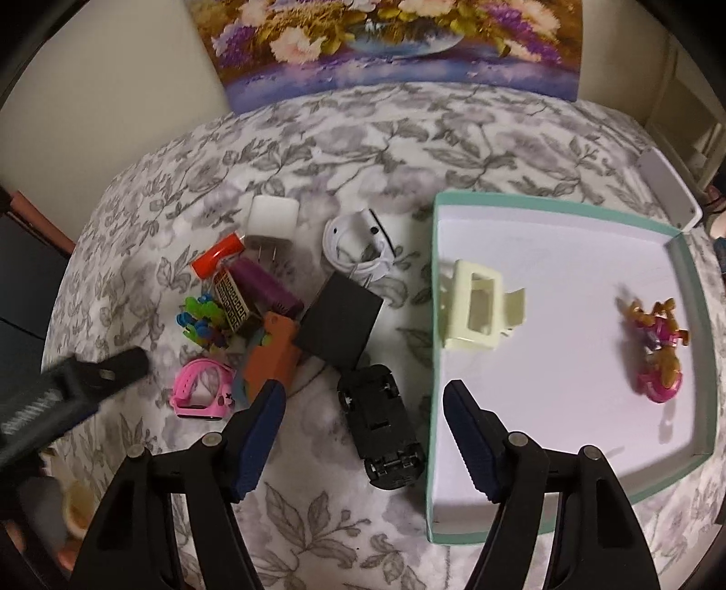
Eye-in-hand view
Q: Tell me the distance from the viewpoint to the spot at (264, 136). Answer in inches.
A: 12.3 inches.
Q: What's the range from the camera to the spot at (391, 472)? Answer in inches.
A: 5.4 inches.
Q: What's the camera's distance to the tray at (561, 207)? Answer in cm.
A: 16.9 centimetres.
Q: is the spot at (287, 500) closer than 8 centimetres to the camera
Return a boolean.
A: False
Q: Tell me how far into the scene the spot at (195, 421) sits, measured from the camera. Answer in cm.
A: 19.1 centimetres.
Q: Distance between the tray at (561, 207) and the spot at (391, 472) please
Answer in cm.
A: 22.6 centimetres.
